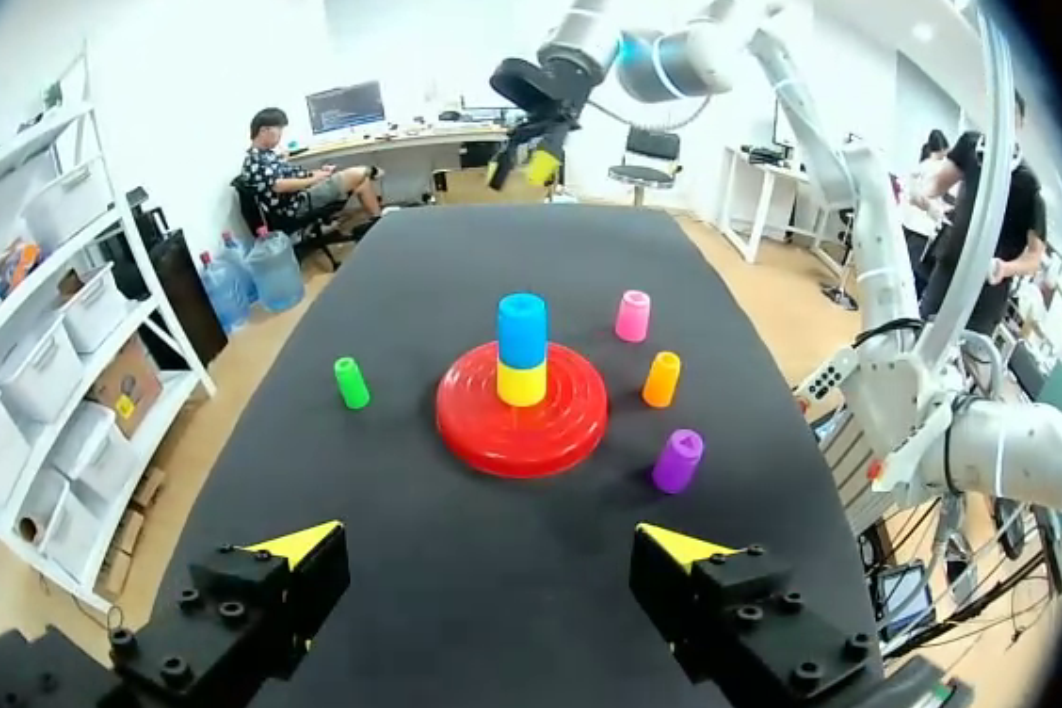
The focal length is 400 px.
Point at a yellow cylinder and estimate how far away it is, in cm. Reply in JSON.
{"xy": [520, 386], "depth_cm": 35.8}
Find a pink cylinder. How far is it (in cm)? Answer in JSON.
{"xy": [633, 305], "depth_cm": 44.5}
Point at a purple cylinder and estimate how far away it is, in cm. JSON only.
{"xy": [676, 466], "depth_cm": 29.6}
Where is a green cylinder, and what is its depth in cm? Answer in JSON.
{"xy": [353, 390], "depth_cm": 40.2}
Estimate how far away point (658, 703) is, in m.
0.19
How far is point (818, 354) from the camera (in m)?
1.38
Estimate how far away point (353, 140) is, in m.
1.86
